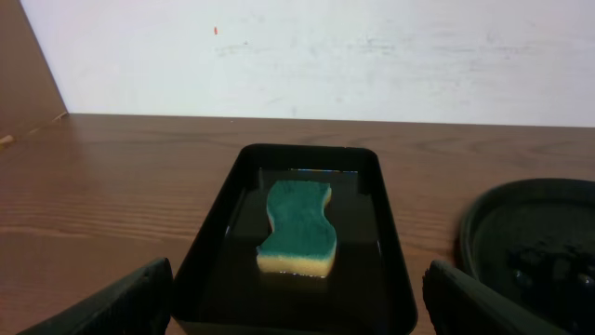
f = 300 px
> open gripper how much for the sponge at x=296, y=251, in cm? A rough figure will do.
About 6 cm.
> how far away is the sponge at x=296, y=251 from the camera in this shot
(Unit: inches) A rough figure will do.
About 11 in.
